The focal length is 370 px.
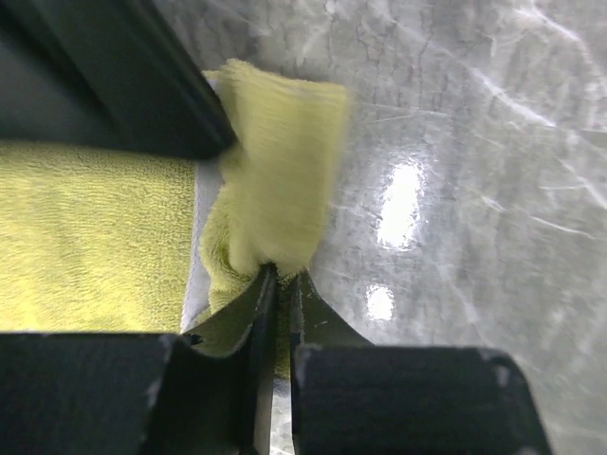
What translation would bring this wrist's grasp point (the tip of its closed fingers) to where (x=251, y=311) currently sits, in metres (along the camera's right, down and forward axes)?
(-0.007, 0.003, -0.055)

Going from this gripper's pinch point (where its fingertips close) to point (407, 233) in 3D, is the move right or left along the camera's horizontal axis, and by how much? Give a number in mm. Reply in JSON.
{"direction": "right", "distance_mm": 51}

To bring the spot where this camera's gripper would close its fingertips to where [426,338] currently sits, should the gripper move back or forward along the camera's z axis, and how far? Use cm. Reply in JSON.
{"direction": "forward", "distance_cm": 2.4}

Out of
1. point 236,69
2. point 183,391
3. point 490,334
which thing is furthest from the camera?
point 490,334

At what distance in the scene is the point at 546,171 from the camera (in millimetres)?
149

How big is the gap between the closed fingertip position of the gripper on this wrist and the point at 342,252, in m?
0.028

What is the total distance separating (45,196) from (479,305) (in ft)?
0.631

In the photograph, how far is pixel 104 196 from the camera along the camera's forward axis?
0.152 metres

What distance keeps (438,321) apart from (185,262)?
0.117m

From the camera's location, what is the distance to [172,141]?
3.91 inches

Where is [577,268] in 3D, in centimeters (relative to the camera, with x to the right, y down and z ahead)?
(12.0, 1.7, 16.1)

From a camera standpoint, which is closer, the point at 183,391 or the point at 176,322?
the point at 183,391

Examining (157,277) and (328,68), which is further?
(157,277)

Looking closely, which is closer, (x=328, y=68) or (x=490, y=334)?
(x=328, y=68)

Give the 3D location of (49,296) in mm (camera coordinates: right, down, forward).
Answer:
(-111, 29, 162)

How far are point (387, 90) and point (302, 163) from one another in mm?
44

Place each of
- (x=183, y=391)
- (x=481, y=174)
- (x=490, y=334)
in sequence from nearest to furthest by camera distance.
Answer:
1. (x=183, y=391)
2. (x=481, y=174)
3. (x=490, y=334)

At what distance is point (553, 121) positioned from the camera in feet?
0.470

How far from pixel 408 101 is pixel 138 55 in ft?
0.323

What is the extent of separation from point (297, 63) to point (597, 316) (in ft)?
0.567

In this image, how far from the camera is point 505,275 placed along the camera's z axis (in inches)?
6.41

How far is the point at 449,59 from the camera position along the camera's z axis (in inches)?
5.43

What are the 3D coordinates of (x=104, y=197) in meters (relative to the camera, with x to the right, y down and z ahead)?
(-0.081, -0.013, 0.152)

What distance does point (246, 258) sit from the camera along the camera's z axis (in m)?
0.140

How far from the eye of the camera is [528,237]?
157 mm

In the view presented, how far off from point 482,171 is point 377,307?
0.242 feet

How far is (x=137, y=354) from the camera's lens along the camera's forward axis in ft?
0.109
